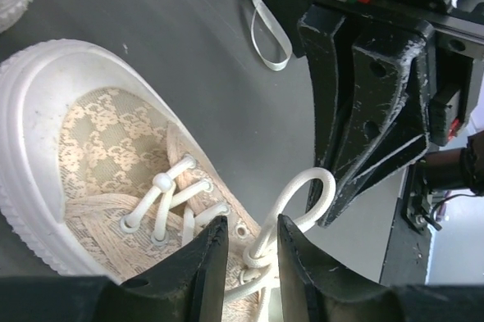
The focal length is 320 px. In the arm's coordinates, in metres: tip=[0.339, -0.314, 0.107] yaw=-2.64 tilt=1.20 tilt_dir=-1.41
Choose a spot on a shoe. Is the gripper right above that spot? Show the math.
Shoe: at (98, 175)
Going straight down, the gripper lands at: (167, 231)
Offset right in the image ≈ -0.055 m
Offset up in the image ≈ 0.024 m
Image right, in the arm's axes = (cos(yaw), sin(yaw)) = (cos(-2.64), sin(-2.64)) = (-0.877, -0.481)
Image up, in the arm's axes = (-sin(yaw), cos(yaw)) = (0.481, -0.877)
Move = offset right · image right + offset up · image up = -0.055 · (-0.877, -0.481) + 0.024 · (0.481, -0.877) = (0.060, 0.005) m
Goal = tip + move = (0.339, -0.314) + (0.060, 0.005) = (0.399, -0.309) m
Distance to move = √(0.060² + 0.005²) = 0.060 m
Lined up (within 0.02 m)? 0.060 ≥ 0.02, so no
